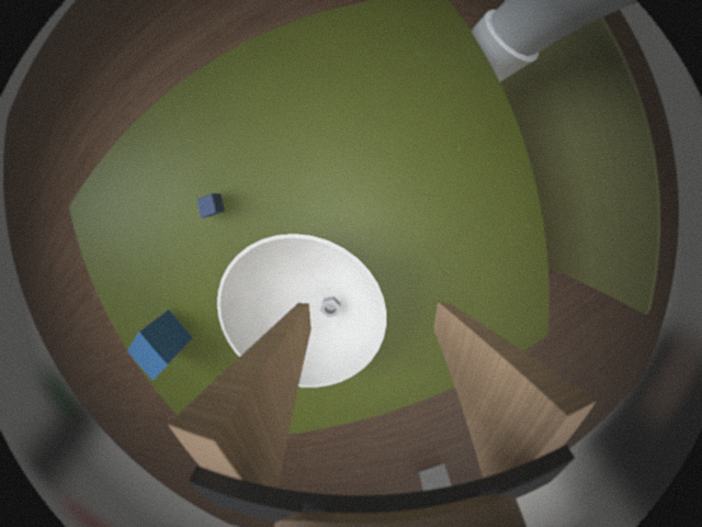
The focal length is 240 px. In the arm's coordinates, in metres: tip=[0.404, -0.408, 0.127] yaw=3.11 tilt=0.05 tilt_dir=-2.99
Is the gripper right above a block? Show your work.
Block: at (211, 205)
Going straight down, the gripper lands at: (363, 271)
Error right in the image: about -0.152 m
Error up in the image: about 0.062 m
Image right, in the arm's axes = (cos(yaw), sin(yaw)) = (cos(3.11), sin(3.11)) = (-1.000, 0.032)
Image up, in the arm's axes = (-sin(yaw), cos(yaw)) = (-0.032, -1.000)
Move = error right * image right + error up * image up = -0.152 * (-1.000, 0.032) + 0.062 * (-0.032, -1.000) = (0.150, -0.067) m
Goal = tip + move = (0.404, -0.408) + (0.150, -0.067) = (0.554, -0.475) m
Distance to move = sqrt(0.150^2 + (-0.067)^2) = 0.164 m
Lined up (within 0.02 m)? 0.164 >= 0.02, so no
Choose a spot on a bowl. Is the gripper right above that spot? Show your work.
Bowl: at (310, 280)
Going straight down, the gripper lands at: (363, 271)
Error right in the image: about -0.052 m
Error up in the image: about -0.023 m
Image right, in the arm's axes = (cos(yaw), sin(yaw)) = (cos(3.11), sin(3.11)) = (-1.000, 0.032)
Image up, in the arm's axes = (-sin(yaw), cos(yaw)) = (-0.032, -1.000)
Move = error right * image right + error up * image up = -0.052 * (-1.000, 0.032) + (-0.023) * (-0.032, -1.000) = (0.053, 0.021) m
Goal = tip + move = (0.404, -0.408) + (0.053, 0.021) = (0.457, -0.387) m
Distance to move = sqrt(0.053^2 + 0.021^2) = 0.057 m
Lined up (within 0.02 m)? 0.057 >= 0.02, so no
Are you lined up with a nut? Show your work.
Nut: at (330, 311)
Going straight down, the gripper lands at: (363, 271)
Error right in the image: about -0.032 m
Error up in the image: about -0.057 m
Image right, in the arm's axes = (cos(yaw), sin(yaw)) = (cos(3.11), sin(3.11)) = (-1.000, 0.032)
Image up, in the arm's axes = (-sin(yaw), cos(yaw)) = (-0.032, -1.000)
Move = error right * image right + error up * image up = -0.032 * (-1.000, 0.032) + (-0.057) * (-0.032, -1.000) = (0.034, 0.056) m
Goal = tip + move = (0.404, -0.408) + (0.034, 0.056) = (0.438, -0.352) m
Distance to move = sqrt(0.034^2 + 0.056^2) = 0.066 m
Lined up (within 0.02 m)? 0.066 >= 0.02, so no
